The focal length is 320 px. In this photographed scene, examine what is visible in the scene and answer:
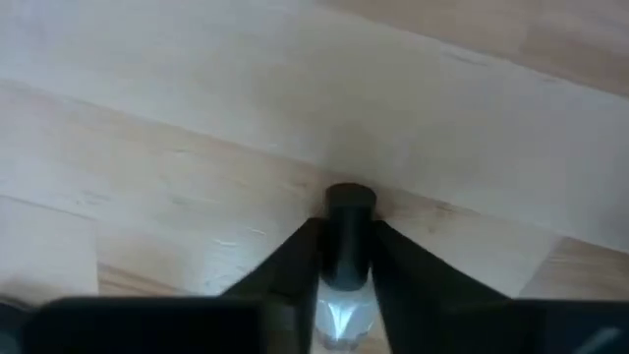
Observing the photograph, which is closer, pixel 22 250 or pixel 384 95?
pixel 384 95

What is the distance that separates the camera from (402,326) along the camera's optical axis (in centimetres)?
7.4

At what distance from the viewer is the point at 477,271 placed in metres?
0.110

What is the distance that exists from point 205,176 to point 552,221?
111 mm

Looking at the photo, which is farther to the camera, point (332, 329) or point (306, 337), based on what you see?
point (332, 329)

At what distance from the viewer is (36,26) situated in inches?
3.41

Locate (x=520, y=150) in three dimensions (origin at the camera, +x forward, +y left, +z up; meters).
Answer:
(0.092, -0.060, 0.008)

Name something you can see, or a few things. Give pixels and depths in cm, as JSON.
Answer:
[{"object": "nail polish bottle", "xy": [346, 236], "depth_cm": 9.6}]

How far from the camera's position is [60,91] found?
0.094 meters

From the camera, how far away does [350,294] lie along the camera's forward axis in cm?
10.4

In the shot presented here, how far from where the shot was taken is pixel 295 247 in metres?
0.080

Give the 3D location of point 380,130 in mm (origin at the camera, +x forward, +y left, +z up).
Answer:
(92, -19, 14)

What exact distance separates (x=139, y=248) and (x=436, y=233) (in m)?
0.105

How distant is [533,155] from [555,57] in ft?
0.088

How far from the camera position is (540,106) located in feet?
0.284

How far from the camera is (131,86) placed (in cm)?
9.2

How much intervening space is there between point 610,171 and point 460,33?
6.2cm

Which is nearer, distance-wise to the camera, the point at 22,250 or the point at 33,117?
the point at 33,117
